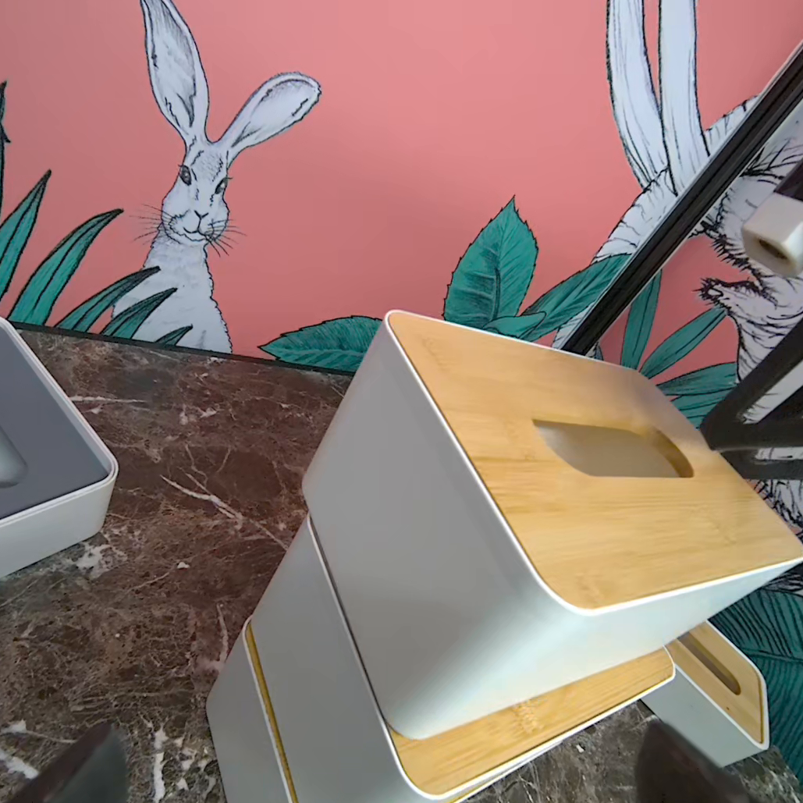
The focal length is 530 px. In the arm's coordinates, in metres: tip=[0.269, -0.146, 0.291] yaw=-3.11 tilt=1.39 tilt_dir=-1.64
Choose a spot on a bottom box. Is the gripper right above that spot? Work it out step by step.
Bottom box: pixel (243, 778)
Going straight down, the gripper lands: below the picture
Offset right in the picture ≈ 0.035 m
Offset up in the picture ≈ 0.082 m
Picture right, in the arm's axes = (cos(yaw), sin(yaw)) = (cos(-3.11), sin(-3.11)) = (-1.000, -0.032)
Picture up, in the arm's axes = (-sin(yaw), cos(yaw)) = (0.032, -1.000)
Move = offset right × picture right + offset up × picture up = 0.035 × (-1.000, -0.032) + 0.082 × (0.032, -1.000) = (-0.032, -0.083) m
New position = tip + move = (0.269, -0.146) + (-0.032, -0.083) = (0.237, -0.229) m
Distance to move = √((-0.032)² + (-0.083)²) = 0.089 m
Lined up (within 0.02 m)? 0.089 ≥ 0.02, so no
